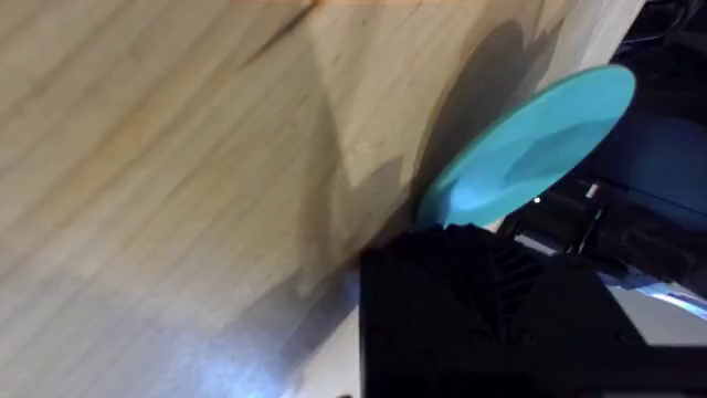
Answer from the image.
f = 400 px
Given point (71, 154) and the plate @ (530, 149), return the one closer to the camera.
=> point (71, 154)
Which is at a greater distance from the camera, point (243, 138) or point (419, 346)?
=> point (419, 346)
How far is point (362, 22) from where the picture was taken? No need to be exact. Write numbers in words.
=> nine centimetres
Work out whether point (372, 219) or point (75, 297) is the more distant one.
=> point (372, 219)
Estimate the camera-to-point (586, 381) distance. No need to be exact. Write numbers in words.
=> ten centimetres
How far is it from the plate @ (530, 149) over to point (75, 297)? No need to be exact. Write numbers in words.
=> eighteen centimetres
